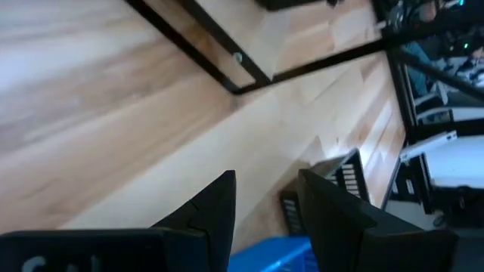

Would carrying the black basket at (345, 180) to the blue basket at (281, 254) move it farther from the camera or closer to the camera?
closer

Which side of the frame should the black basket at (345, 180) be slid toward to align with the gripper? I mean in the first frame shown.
left

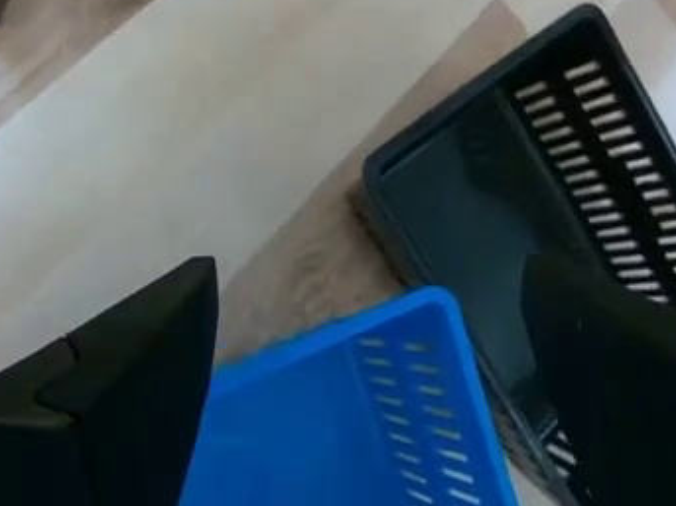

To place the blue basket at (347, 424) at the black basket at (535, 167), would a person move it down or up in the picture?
up

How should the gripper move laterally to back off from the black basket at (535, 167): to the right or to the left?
left

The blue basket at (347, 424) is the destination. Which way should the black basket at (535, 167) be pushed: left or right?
left

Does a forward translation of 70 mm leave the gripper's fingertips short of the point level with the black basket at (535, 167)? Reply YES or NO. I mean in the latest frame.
YES

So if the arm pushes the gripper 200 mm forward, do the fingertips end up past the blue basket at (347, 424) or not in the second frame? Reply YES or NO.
YES

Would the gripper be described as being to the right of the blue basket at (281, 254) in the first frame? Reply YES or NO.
NO

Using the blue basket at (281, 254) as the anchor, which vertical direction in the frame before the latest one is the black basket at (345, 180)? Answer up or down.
up

